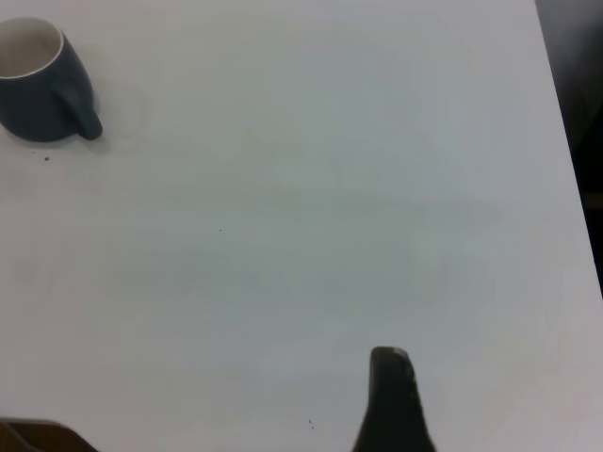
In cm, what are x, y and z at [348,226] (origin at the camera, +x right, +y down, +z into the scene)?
(4.8, -0.4, 52.9)

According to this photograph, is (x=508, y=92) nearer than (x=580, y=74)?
Yes

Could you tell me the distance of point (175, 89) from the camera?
601 millimetres

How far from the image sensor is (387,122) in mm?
587

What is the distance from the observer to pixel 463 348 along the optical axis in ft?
1.564

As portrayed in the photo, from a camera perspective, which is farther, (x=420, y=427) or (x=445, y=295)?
(x=445, y=295)

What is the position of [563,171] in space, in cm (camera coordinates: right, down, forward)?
(26.1, -5.8, 56.4)

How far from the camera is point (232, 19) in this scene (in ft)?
2.140

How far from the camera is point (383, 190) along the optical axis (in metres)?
0.549

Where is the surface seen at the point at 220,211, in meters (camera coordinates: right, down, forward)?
(-0.070, -0.018, 0.534)

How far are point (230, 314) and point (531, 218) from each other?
292 millimetres

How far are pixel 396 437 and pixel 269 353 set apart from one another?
1.274 ft

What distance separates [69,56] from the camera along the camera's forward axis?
50.6 centimetres

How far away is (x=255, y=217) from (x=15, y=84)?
23.2 centimetres

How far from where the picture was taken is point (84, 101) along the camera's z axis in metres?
0.520

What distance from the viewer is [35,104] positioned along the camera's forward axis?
20.09 inches

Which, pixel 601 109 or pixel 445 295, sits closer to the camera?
pixel 445 295

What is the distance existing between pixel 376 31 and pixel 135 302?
39.9 centimetres

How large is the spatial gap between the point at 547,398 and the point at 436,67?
356mm

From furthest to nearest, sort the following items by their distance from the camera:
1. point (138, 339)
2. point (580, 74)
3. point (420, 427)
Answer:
point (580, 74)
point (138, 339)
point (420, 427)

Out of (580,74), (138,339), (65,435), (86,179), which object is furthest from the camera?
(580,74)

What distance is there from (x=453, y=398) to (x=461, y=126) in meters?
0.276

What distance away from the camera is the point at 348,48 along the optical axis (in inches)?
25.04
